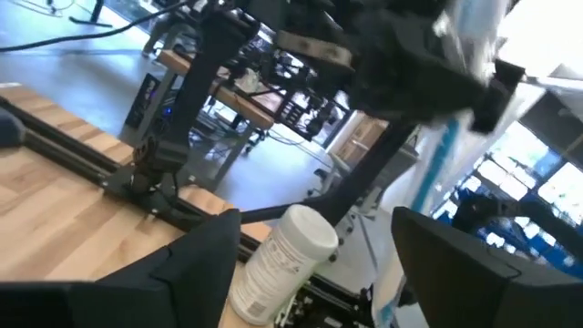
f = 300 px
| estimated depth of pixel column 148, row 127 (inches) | 75.6 |
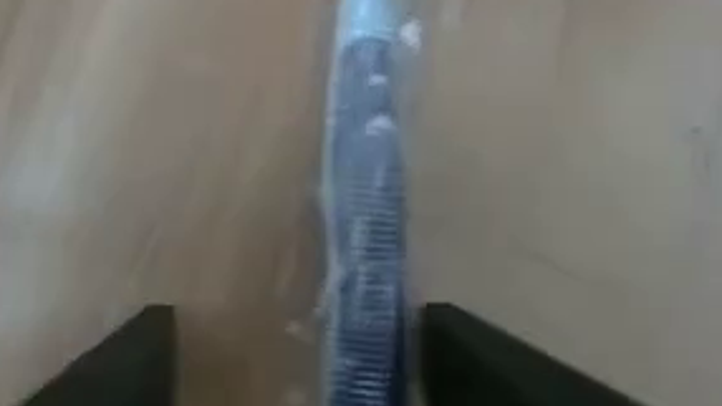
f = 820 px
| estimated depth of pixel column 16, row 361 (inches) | 3.7 |
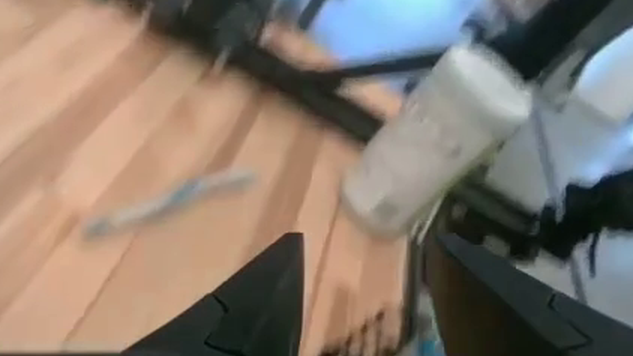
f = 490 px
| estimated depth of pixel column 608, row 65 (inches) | 145.6 |
